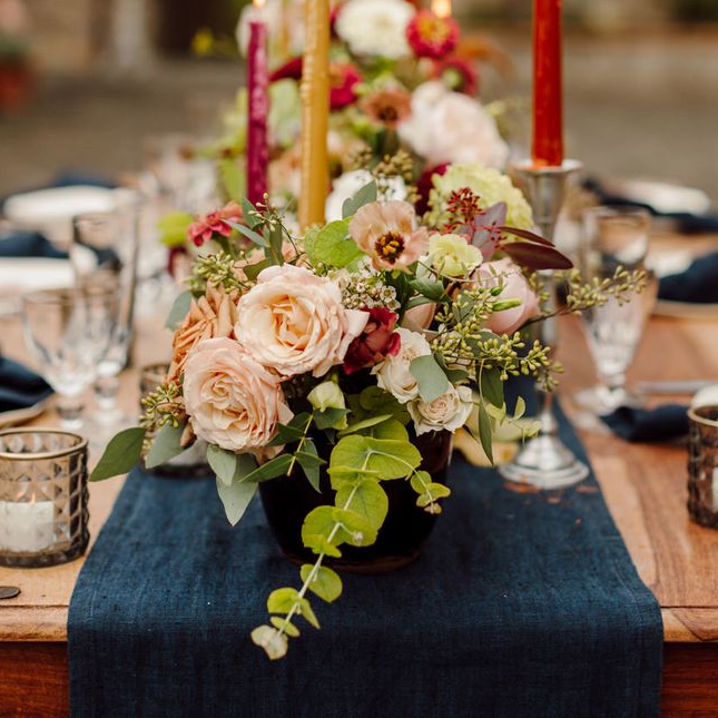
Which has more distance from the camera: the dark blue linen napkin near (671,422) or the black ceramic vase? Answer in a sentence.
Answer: Of the pair the black ceramic vase and the dark blue linen napkin near (671,422), the one farther out is the dark blue linen napkin.
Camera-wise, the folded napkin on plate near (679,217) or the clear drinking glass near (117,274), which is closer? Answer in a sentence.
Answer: Comparing how far the folded napkin on plate near (679,217) and the clear drinking glass near (117,274) are from the camera, the nearer is the clear drinking glass.
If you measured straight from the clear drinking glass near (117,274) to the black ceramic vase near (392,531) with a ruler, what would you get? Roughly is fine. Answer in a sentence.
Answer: From the clear drinking glass near (117,274) to the black ceramic vase near (392,531) it is 0.5 metres.
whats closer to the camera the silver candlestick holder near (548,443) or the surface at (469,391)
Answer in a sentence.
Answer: Of the silver candlestick holder near (548,443) and the surface at (469,391), nearest the camera position is the surface at (469,391).
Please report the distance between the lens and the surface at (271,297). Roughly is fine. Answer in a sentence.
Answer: Looking through the camera, the surface at (271,297) is about 1.3 metres away.
